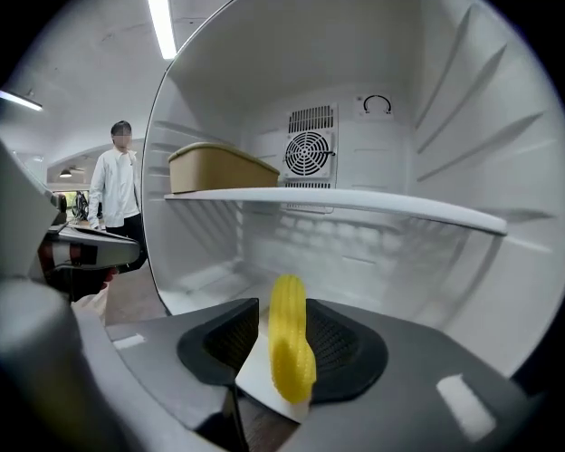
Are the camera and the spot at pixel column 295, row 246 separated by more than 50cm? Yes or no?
no
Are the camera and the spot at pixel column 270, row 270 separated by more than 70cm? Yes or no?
no
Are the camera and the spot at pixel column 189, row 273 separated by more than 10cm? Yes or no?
yes
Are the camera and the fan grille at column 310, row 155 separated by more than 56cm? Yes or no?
no
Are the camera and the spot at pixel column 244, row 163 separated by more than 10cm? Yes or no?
yes
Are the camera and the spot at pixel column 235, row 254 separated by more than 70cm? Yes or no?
no
